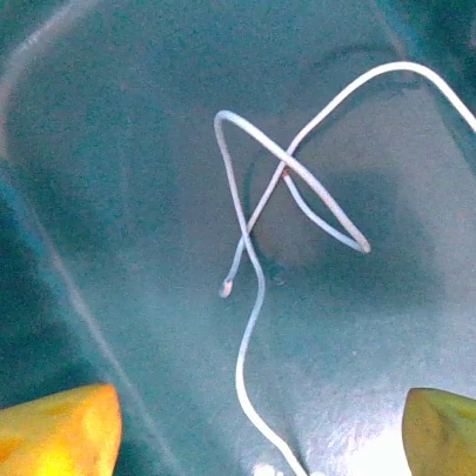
Q1. Horizontal alignment with the teal bin at x=59, y=229 requires moving which way, left or right?
A1. left

Q2. What's the approach distance from the fingertips to the teal bin at x=59, y=229 in centimeters? Round it.
A2. Roughly 7 centimetres ahead of the tips.

